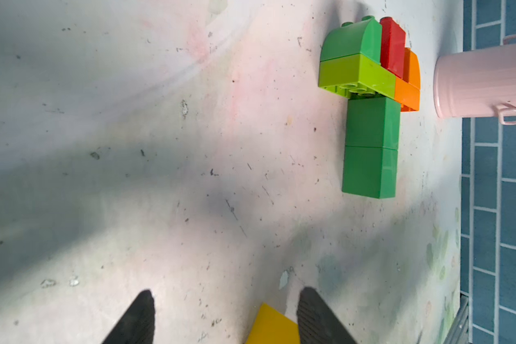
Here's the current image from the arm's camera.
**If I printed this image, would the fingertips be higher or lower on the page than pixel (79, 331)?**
Higher

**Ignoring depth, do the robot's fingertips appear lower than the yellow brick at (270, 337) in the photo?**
No

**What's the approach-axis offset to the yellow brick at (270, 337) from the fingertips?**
Approx. 0.035 meters

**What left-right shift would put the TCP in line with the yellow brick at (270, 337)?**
Right by 0.027 meters

